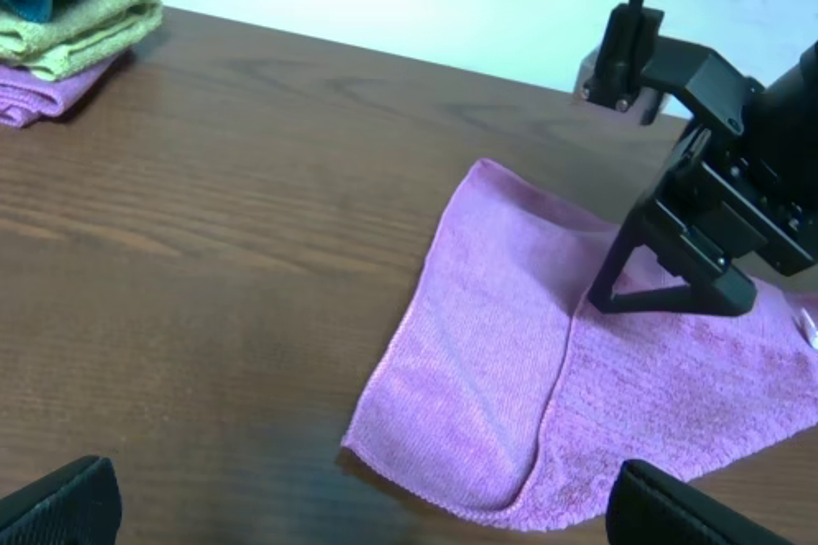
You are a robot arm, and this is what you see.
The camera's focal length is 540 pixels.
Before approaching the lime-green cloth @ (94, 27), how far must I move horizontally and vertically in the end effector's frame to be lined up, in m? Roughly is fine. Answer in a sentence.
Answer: The alignment correction needed for the lime-green cloth @ (94, 27) in the gripper's frame is 0.19 metres left and 0.08 metres up.
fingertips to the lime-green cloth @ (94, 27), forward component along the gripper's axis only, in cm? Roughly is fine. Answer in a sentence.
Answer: For the fingertips to be even with the lime-green cloth @ (94, 27), the arm must advance 36 centimetres.
